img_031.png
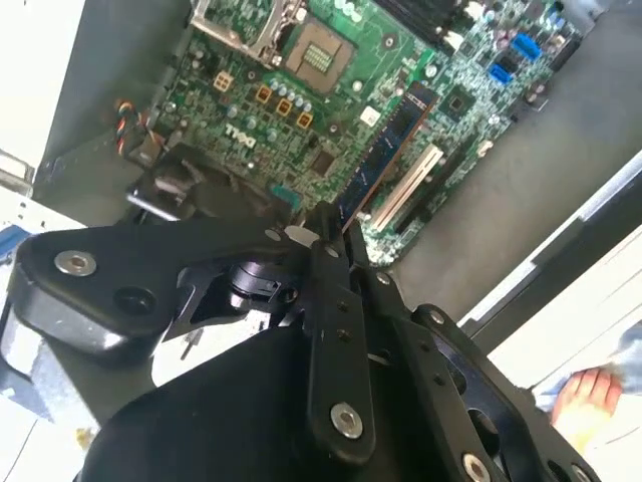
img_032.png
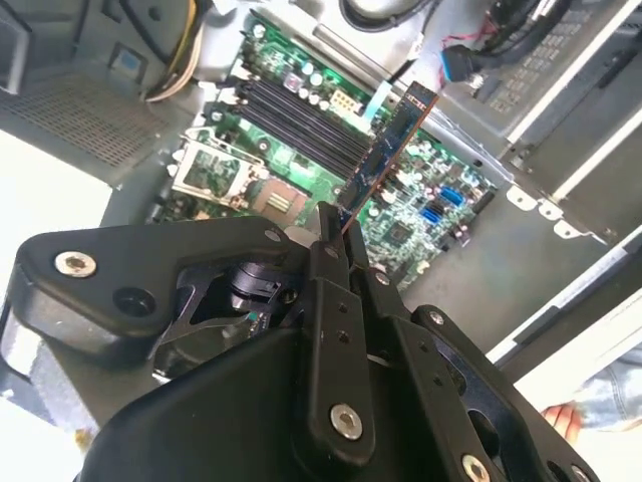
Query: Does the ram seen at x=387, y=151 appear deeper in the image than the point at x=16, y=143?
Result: Nope
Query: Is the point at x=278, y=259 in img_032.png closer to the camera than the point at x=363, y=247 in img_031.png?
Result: Yep
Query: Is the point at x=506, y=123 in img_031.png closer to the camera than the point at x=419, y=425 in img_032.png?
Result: Nope
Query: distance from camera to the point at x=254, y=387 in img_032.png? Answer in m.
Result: 0.069 m
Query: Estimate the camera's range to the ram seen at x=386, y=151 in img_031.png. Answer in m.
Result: 0.139 m
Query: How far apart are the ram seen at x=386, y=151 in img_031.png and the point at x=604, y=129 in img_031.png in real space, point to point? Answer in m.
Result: 0.182 m
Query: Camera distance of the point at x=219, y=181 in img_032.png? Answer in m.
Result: 0.349 m
